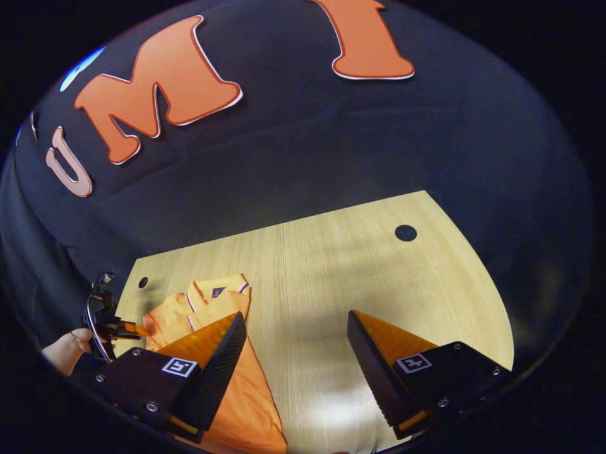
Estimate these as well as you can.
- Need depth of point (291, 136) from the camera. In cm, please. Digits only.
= 34.7
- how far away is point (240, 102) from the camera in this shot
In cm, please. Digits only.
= 27.2
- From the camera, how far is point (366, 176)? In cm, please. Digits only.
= 45.2
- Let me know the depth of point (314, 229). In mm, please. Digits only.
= 527
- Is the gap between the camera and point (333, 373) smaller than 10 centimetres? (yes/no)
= No
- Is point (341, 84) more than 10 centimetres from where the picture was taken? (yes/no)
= Yes
